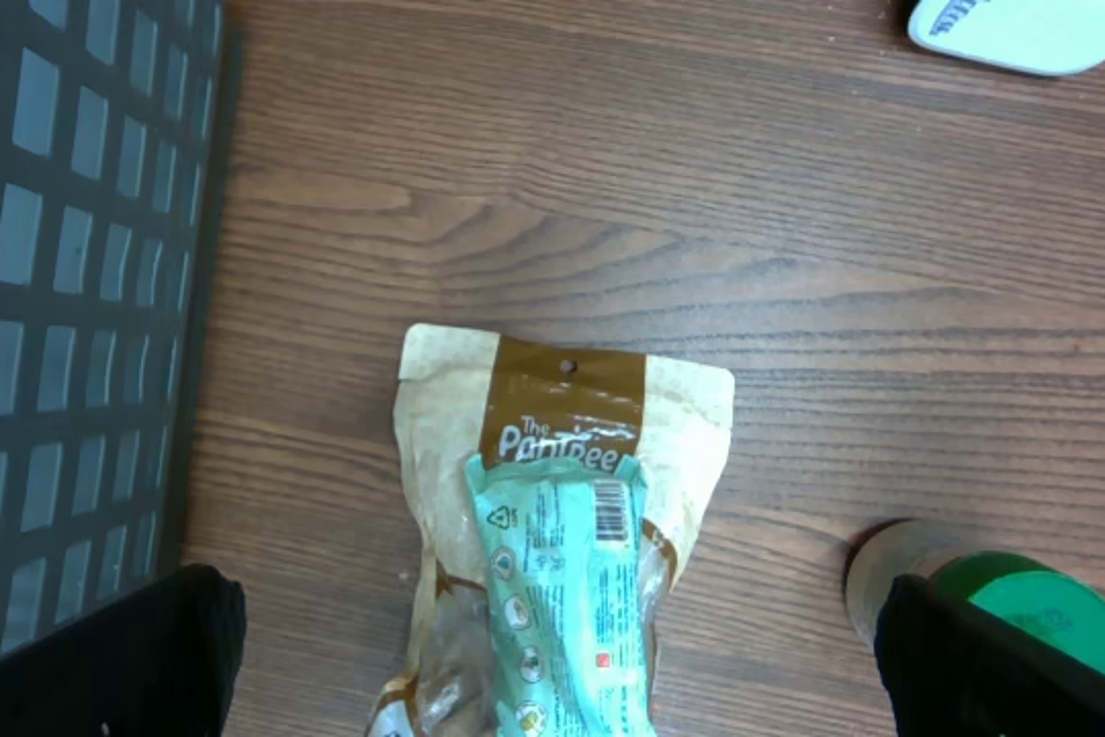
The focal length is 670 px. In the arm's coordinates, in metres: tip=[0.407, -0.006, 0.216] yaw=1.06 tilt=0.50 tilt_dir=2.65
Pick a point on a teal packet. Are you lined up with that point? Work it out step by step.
Teal packet: at (557, 508)
Going straight down, the gripper lands at: (553, 469)
Gap right in the image ≈ 0.002 m
Gap up in the image ≈ -0.015 m
Image right, in the arm's axes = (cos(yaw), sin(yaw)) = (cos(1.06), sin(1.06)) = (0.489, 0.872)
Image up, in the arm's axes = (-sin(yaw), cos(yaw)) = (-0.872, 0.489)
Move = gap right × image right + gap up × image up = 0.002 × (0.489, 0.872) + (-0.015) × (-0.872, 0.489) = (0.014, -0.006) m
Goal = tip + move = (0.407, -0.006) + (0.014, -0.006) = (0.421, -0.012) m
Distance to move = √(0.014² + (-0.006)²) = 0.015 m
Lined up (within 0.02 m)? 0.015 < 0.02, so yes
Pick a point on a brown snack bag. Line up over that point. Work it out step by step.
Brown snack bag: at (512, 400)
Going straight down, the gripper lands at: (553, 469)
Gap right in the image ≈ -0.018 m
Gap up in the image ≈ 0.028 m
Image right, in the arm's axes = (cos(yaw), sin(yaw)) = (cos(1.06), sin(1.06)) = (0.489, 0.872)
Image up, in the arm's axes = (-sin(yaw), cos(yaw)) = (-0.872, 0.489)
Move = gap right × image right + gap up × image up = -0.018 × (0.489, 0.872) + 0.028 × (-0.872, 0.489) = (-0.033, -0.002) m
Goal = tip + move = (0.407, -0.006) + (-0.033, -0.002) = (0.374, -0.008) m
Distance to move = √((-0.033)² + (-0.002)²) = 0.033 m
Lined up already (within 0.02 m)? 0.033 ≥ 0.02, so no
